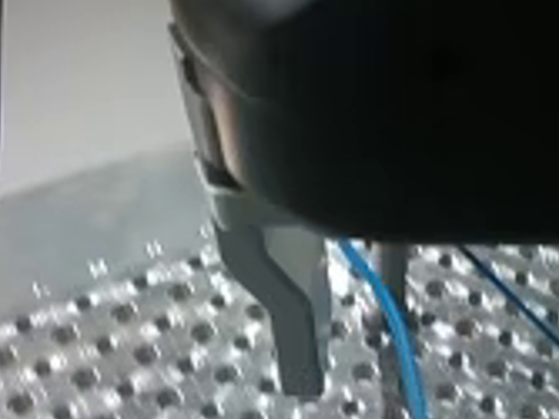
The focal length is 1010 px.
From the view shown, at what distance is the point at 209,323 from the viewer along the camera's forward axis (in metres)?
0.350

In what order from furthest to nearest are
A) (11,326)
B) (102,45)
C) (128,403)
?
(102,45) > (11,326) > (128,403)

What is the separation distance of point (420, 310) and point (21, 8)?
0.251m

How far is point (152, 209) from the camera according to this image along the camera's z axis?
388 millimetres

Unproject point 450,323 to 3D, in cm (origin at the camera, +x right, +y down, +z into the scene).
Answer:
(5.8, 3.9, 34.3)

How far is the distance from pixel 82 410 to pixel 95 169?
110mm

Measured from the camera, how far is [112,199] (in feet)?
1.291

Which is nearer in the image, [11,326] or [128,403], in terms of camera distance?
[128,403]

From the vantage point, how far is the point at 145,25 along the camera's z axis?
48.4 cm

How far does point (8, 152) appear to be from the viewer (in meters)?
0.428

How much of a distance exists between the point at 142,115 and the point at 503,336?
0.184m

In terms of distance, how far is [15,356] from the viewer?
346mm

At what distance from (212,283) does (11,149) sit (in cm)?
11.5

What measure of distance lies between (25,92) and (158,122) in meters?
0.060

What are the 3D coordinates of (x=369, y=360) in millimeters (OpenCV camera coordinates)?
(29, 50, 334)

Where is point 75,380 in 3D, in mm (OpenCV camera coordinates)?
(-65, 55, 338)

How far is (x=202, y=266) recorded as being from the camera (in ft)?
1.208

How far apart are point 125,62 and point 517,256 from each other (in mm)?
198

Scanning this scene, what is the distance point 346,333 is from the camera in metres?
0.345

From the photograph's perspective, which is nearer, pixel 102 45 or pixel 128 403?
pixel 128 403

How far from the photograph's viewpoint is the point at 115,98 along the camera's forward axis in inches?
17.62

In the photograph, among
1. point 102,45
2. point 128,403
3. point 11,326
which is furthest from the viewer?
point 102,45
